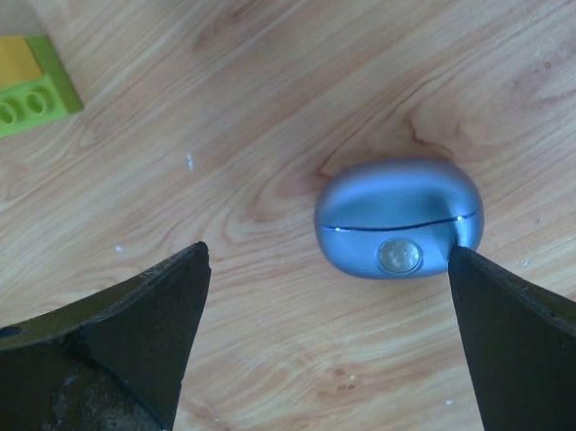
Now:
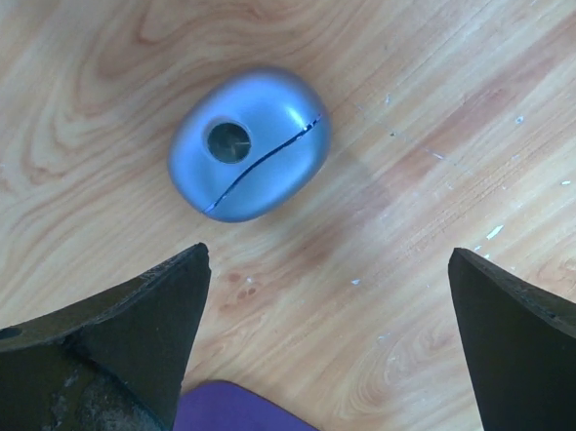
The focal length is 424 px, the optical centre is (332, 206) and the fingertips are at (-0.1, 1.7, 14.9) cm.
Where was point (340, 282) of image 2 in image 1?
[434, 399]
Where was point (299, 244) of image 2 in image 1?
[408, 359]
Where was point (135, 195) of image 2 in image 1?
[276, 288]
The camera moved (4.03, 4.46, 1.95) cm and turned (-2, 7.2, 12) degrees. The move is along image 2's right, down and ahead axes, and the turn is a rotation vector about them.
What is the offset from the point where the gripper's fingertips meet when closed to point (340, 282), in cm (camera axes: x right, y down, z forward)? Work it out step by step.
Match in image 1: (434, 399)
Lens distortion: small
Without the rotation = (434, 399) rotated by (2, -7.2, -12) degrees = (413, 358)
Disparity in y = 358 - 282 = 76 px
Pixels from centre = 358 - 206 = 152 px
Depth = (focal length × move down - pixels from centre × move ahead) / disparity = (424 × 4.46 - 152 × 1.95) / 76 = (1891.04 - 296.4) / 76 = 1594.64 / 76 = 21.0 cm
Right of the camera = (x - centre x) × depth / focal length = (340 - 332) × 21.0 / 424 = 0.4 cm
Down from the camera = (y - centre y) × depth / focal length = (282 - 206) × 21.0 / 424 = 3.8 cm
From the fingertips = (right, down, depth) - fingertips = (0.4, 3.8, 21.0) - (-0.1, 1.7, 14.9) = (0.5, 2.1, 6.1) cm
Would closing now pinch that exact spot? no
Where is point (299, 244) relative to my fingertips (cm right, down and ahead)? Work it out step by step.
Match in image 1: (408, 359)
Lens distortion: small
Without the rotation = (408, 359) rotated by (2, -7.2, -12) degrees = (381, 327)
Disparity in y = 327 - 244 = 83 px
Pixels from centre = 327 - 206 = 121 px
Depth = (focal length × move down - pixels from centre × move ahead) / disparity = (424 × 4.46 - 121 × 1.95) / 83 = (1891.04 - 235.95) / 83 = 1655.09 / 83 = 19.9 cm
Right of the camera = (x - centre x) × depth / focal length = (299 - 332) × 19.9 / 424 = -1.5 cm
Down from the camera = (y - centre y) × depth / focal length = (244 - 206) × 19.9 / 424 = 1.8 cm
From the fingertips = (right, down, depth) - fingertips = (-1.5, 1.8, 19.9) - (-0.1, 1.7, 14.9) = (-1.4, 0.1, 5.0) cm
Would closing now pinch that exact spot? no
